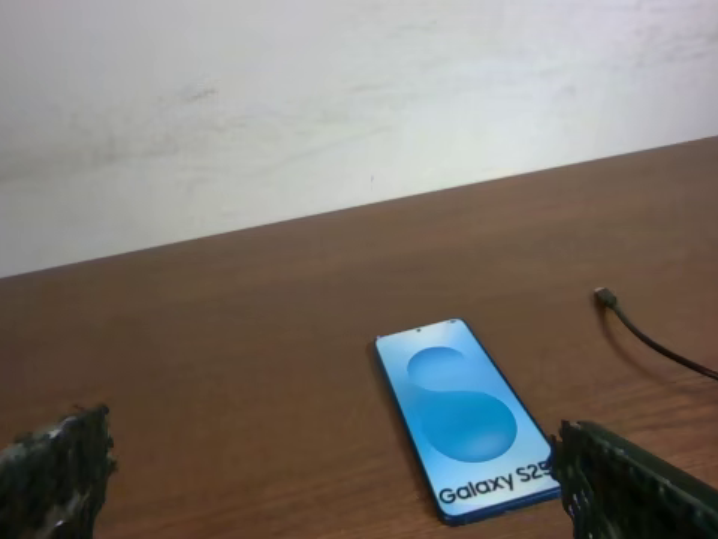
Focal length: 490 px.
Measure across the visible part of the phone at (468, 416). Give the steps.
True size ≈ 7.4 cm
Opposite edges: (411, 439), (517, 398)
Size in the image = √((517 - 411)² + (439 - 398)²) = 114 px
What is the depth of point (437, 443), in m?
0.291
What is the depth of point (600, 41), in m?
0.586
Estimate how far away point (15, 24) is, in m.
0.486
